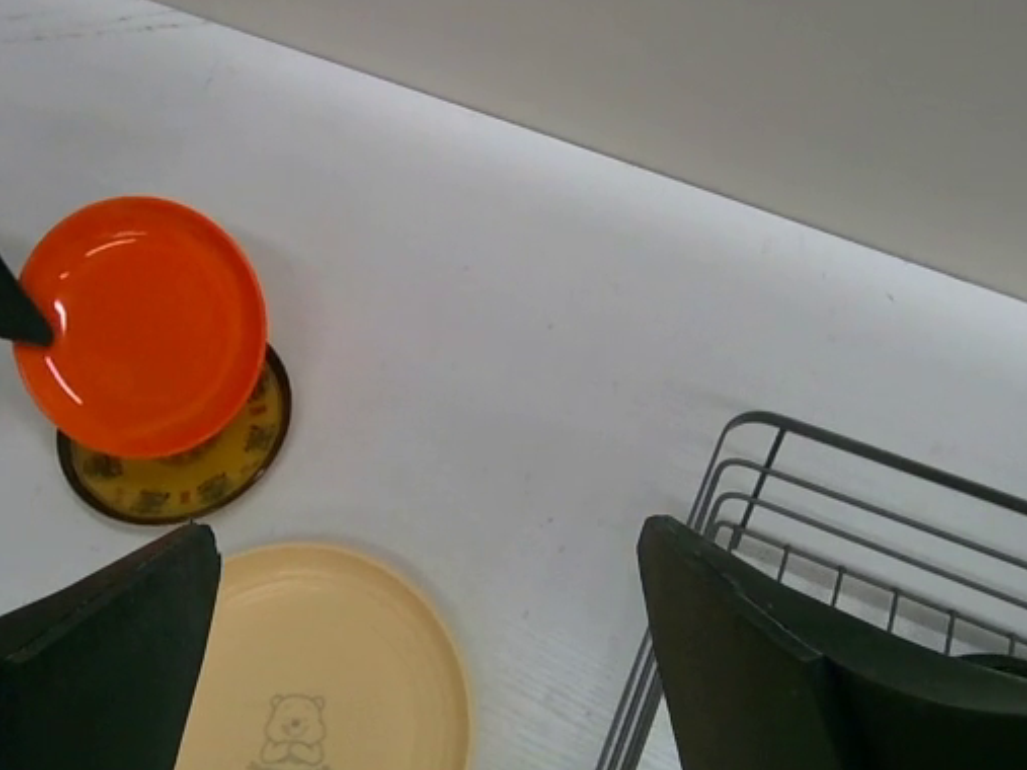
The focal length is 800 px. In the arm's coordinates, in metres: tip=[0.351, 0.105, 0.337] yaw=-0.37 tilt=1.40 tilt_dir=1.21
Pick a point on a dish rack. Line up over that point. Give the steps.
Dish rack: at (953, 564)
Spot straight below the gripper: (468, 764)
Gap right in the image: about 0.281 m
Gap up in the image: about 0.106 m
Image right, in the arm's axes = (cos(yaw), sin(yaw)) = (cos(-0.37), sin(-0.37)) = (0.932, -0.362)
Image up, in the arm's axes = (-sin(yaw), cos(yaw)) = (0.362, 0.932)
Move = gap right * image right + gap up * image up = 0.281 * (0.932, -0.362) + 0.106 * (0.362, 0.932) = (0.300, -0.003) m
New position = tip + move = (0.351, 0.105) + (0.300, -0.003) = (0.651, 0.102) m
Length of the move = sqrt(0.300^2 + (-0.003)^2) = 0.300 m
Lined up before moving (within 0.02 m)? 0.300 >= 0.02, so no
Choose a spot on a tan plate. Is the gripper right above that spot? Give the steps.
Tan plate: at (323, 762)
Spot straight below the gripper: (468, 764)
Gap right in the image: about -0.077 m
Gap up in the image: about 0.003 m
Image right, in the arm's axes = (cos(yaw), sin(yaw)) = (cos(-0.37), sin(-0.37)) = (0.932, -0.362)
Image up, in the arm's axes = (-sin(yaw), cos(yaw)) = (0.362, 0.932)
Move = gap right * image right + gap up * image up = -0.077 * (0.932, -0.362) + 0.003 * (0.362, 0.932) = (-0.071, 0.031) m
New position = tip + move = (0.351, 0.105) + (-0.071, 0.031) = (0.280, 0.136) m
Length of the move = sqrt((-0.071)^2 + 0.031^2) = 0.077 m
Lined up (within 0.02 m)? 0.077 >= 0.02, so no
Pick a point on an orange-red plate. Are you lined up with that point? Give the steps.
Orange-red plate: at (148, 294)
Spot straight below the gripper: (468, 764)
Gap right in the image: about -0.186 m
Gap up in the image: about 0.252 m
Image right, in the arm's axes = (cos(yaw), sin(yaw)) = (cos(-0.37), sin(-0.37)) = (0.932, -0.362)
Image up, in the arm's axes = (-sin(yaw), cos(yaw)) = (0.362, 0.932)
Move = gap right * image right + gap up * image up = -0.186 * (0.932, -0.362) + 0.252 * (0.362, 0.932) = (-0.082, 0.302) m
New position = tip + move = (0.351, 0.105) + (-0.082, 0.302) = (0.269, 0.407) m
Length of the move = sqrt((-0.082)^2 + 0.302^2) = 0.313 m
Lined up (within 0.02 m)? 0.313 >= 0.02, so no
